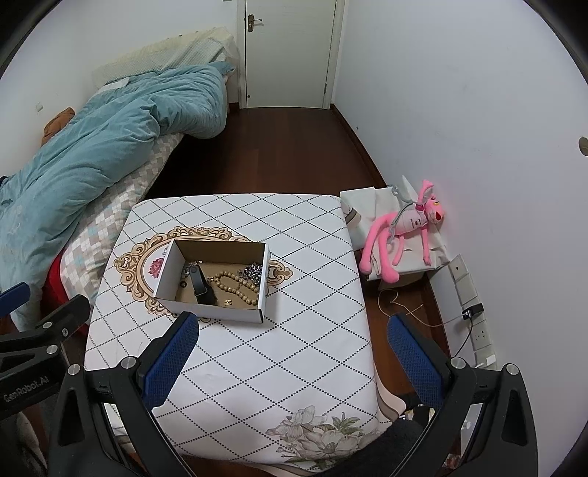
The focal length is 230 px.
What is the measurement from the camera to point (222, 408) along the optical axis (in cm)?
28.4

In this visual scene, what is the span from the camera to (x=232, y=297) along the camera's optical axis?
39.6 cm

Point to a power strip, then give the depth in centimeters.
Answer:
(474,311), 51.8 centimeters

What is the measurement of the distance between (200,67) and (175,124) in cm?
92.9

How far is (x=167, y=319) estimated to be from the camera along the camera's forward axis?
361 millimetres

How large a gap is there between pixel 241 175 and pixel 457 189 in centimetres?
115.1

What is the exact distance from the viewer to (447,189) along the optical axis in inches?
27.18

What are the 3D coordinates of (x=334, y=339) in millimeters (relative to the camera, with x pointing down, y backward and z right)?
(155, -365, 73)

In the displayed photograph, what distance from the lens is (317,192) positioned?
125.3 centimetres

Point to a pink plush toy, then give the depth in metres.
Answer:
(408, 227), 0.797 metres

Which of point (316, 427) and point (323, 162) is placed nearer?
point (316, 427)

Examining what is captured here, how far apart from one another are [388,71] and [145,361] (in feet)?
4.74

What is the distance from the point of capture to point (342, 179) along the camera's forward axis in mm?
1343

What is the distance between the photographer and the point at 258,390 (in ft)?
1.01

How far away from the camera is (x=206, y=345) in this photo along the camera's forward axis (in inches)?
13.51

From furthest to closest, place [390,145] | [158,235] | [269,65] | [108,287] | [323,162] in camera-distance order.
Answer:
[269,65] → [323,162] → [390,145] → [158,235] → [108,287]

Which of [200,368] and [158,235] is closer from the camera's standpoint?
[200,368]

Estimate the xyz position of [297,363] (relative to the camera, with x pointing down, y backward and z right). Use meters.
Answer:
(0.187, -0.338, 0.008)

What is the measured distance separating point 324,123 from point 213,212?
5.811ft
